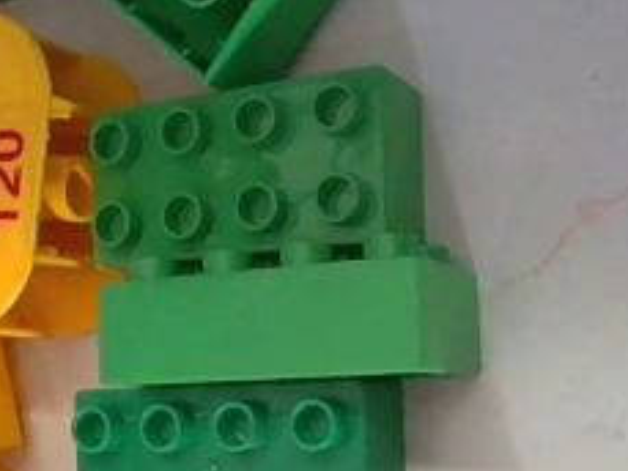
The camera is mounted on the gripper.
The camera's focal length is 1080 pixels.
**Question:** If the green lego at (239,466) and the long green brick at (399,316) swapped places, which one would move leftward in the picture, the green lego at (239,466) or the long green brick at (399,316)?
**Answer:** The long green brick.

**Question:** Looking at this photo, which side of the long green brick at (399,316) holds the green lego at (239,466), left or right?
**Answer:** Left.

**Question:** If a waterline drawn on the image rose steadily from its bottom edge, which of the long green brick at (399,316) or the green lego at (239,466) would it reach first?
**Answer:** The green lego.

